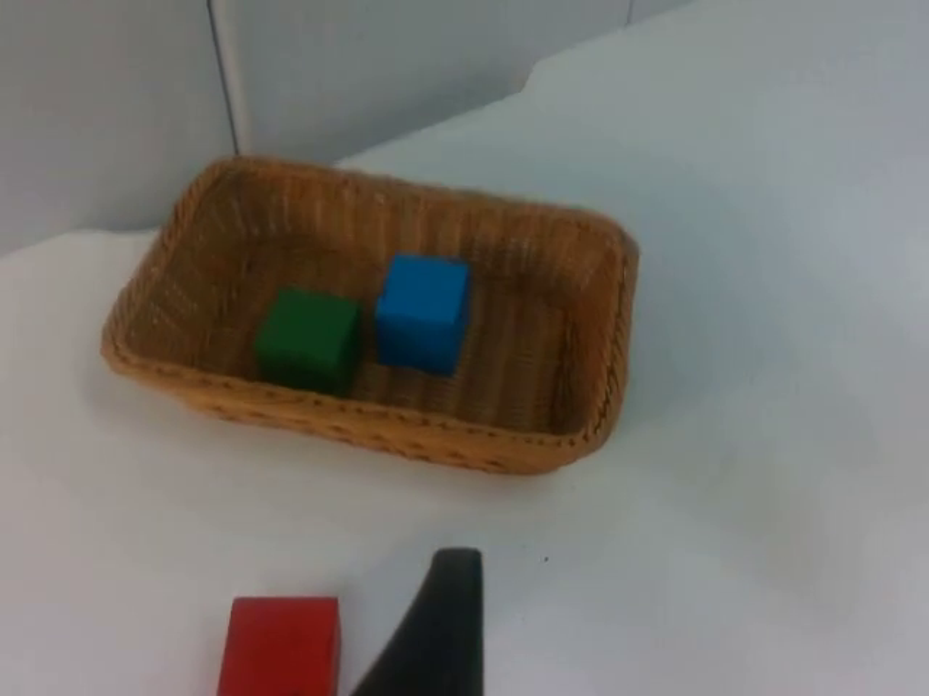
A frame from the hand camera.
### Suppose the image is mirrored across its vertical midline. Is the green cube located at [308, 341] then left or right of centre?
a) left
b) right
b

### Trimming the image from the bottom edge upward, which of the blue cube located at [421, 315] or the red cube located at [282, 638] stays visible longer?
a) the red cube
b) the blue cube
b

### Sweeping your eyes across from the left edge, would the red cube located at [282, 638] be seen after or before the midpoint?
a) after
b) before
b

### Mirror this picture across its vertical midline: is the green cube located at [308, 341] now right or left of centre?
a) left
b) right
b

